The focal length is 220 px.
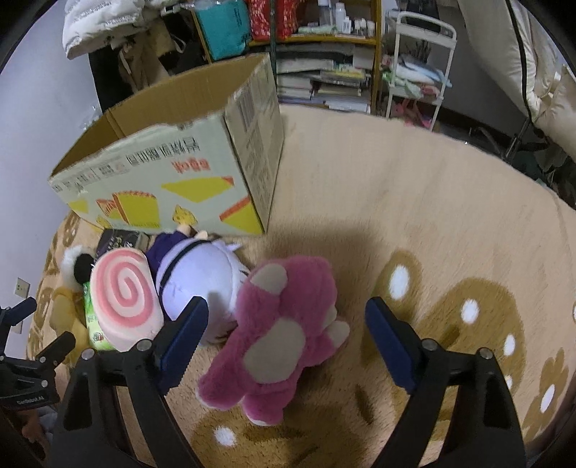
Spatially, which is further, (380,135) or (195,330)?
(380,135)

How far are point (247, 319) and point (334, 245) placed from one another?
9.8 cm

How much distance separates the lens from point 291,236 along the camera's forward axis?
18.8 centimetres

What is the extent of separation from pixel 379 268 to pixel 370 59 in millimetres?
888

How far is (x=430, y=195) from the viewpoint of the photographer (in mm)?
193

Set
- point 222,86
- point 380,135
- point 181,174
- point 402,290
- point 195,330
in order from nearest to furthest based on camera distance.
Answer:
1. point 195,330
2. point 181,174
3. point 402,290
4. point 222,86
5. point 380,135

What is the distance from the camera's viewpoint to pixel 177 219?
171 millimetres

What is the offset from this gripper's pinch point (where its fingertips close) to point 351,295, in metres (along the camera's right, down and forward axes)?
(0.048, 0.006, 0.029)

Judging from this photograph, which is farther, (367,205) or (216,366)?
(367,205)

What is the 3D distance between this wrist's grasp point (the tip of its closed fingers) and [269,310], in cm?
1.8

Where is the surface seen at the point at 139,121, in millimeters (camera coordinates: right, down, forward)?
(-203, -162, 223)

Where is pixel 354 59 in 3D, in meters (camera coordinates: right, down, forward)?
(0.269, -0.713, 0.636)

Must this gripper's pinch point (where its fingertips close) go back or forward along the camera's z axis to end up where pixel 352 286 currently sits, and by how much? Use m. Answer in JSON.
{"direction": "forward", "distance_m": 0.033}

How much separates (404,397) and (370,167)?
0.220 m

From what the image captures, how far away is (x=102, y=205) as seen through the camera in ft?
0.525

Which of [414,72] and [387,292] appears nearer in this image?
[387,292]

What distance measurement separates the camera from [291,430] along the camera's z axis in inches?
4.62

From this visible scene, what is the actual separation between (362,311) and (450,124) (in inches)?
50.68

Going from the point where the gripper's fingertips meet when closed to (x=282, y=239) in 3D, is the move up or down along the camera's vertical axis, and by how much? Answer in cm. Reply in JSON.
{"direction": "up", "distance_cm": 3.6}

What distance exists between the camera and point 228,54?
621 millimetres

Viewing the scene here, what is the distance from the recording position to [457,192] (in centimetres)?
19.1

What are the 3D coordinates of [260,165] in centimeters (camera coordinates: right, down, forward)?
(-2.0, -5.5, 15.9)

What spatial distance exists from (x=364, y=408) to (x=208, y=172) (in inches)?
7.57

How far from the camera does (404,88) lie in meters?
0.515

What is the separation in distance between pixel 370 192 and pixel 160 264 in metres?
0.194

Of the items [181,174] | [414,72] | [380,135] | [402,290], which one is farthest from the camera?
[414,72]

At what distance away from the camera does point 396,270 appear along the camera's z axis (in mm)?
163
